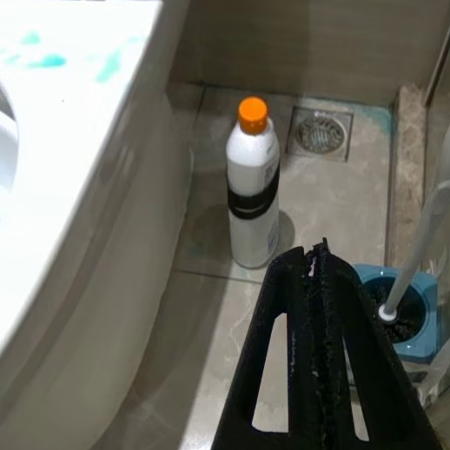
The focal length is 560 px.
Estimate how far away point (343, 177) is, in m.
0.902
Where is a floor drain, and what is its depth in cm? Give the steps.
Location: (319, 127)
Opposite edges: (290, 130), (349, 137)
Apparent size = sqrt((349 - 290)^2 + (137 - 130)^2) = 59 px
Actual size ≈ 10.0 cm
Distance from the camera = focal length * actual size / apparent size = 560 * 10.0 / 59 = 94.9 cm
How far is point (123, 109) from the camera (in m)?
0.412
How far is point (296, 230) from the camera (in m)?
0.855
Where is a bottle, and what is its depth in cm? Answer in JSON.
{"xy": [254, 142], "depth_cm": 60.4}
